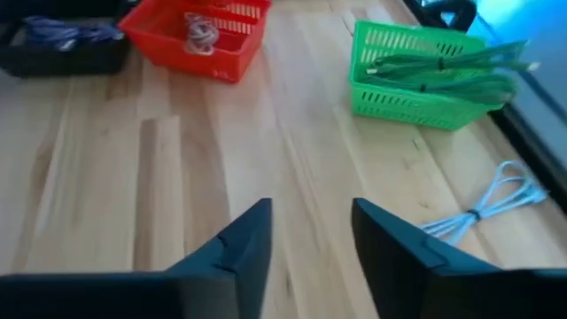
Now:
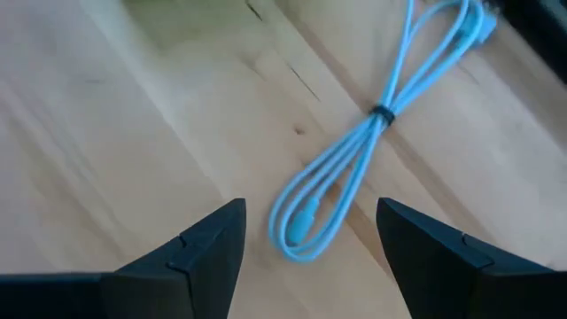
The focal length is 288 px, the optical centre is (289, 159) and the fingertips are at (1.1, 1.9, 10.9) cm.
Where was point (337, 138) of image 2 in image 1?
[445, 217]
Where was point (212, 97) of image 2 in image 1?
[383, 173]
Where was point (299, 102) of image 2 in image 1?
[428, 192]
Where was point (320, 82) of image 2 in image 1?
[441, 188]
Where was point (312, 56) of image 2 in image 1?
[440, 175]
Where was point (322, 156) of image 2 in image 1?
[434, 222]
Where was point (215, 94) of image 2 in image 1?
[385, 173]
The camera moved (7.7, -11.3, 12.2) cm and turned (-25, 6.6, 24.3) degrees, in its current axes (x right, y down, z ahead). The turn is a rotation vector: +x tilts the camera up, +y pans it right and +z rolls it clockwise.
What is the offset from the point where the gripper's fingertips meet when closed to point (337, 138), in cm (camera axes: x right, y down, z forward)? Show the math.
Same point in image 1: (445, 217)
Lens distortion: small
With the camera's turn undone = (445, 217) rotated by (25, -6.6, -24.3) degrees = (395, 30)
Shift in y = 30 - 138 = -108 px
Pixels from centre = 30 - 159 = -129 px
Depth = (focal length * move down - pixels from centre * move ahead) / shift = (288 * (-11.3) - (-129) * 12.2) / (-108) = (-3254.4 - (-1573.8)) / (-108) = -1680.6 / (-108) = 15.6 cm
Right of the camera = (x - centre x) * depth / focal length = (337 - 289) * 15.6 / 288 = 2.6 cm
Down from the camera = (y - centre y) * depth / focal length = (138 - 159) * 15.6 / 288 = -1.1 cm
From the fingertips = (right, down, depth) - fingertips = (2.6, -1.1, 15.6) - (1.1, 1.9, 10.9) = (1.5, -3.0, 4.7) cm
Between the fingers? no
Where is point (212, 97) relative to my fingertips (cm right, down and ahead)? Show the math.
Same point in image 1: (383, 173)
Lens distortion: small
With the camera's turn undone = (383, 173) rotated by (25, -6.6, -24.3) degrees = (325, 9)
Shift in x = 325 - 212 = 113 px
Pixels from centre = 325 - 289 = 36 px
Depth = (focal length * move right - pixels from centre * move ahead) / shift = (288 * 7.7 - 36 * 12.2) / 113 = (2217.6 - 439.2) / 113 = 1778.4 / 113 = 15.7 cm
Right of the camera = (x - centre x) * depth / focal length = (212 - 289) * 15.7 / 288 = -4.2 cm
Down from the camera = (y - centre y) * depth / focal length = (97 - 159) * 15.7 / 288 = -3.4 cm
From the fingertips = (right, down, depth) - fingertips = (-4.2, -3.4, 15.7) - (1.1, 1.9, 10.9) = (-5.3, -5.3, 4.8) cm
Between the fingers? no
